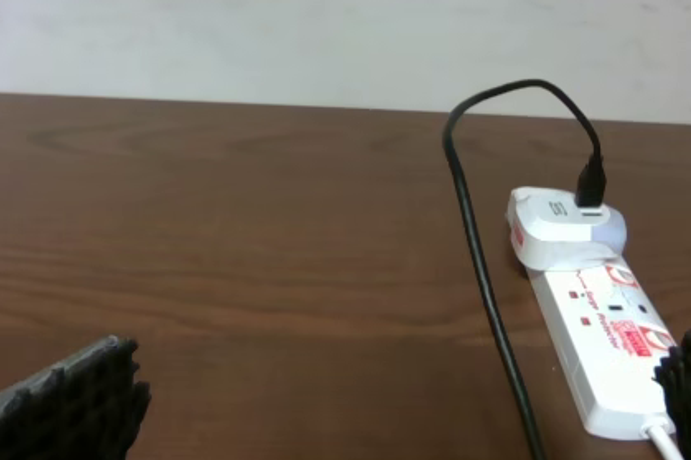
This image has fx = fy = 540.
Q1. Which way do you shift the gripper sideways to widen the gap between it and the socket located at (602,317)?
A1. left

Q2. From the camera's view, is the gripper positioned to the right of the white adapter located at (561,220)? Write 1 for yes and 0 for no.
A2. 0

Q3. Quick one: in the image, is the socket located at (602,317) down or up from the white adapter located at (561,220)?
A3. down

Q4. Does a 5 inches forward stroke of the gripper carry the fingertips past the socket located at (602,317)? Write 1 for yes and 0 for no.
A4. 0

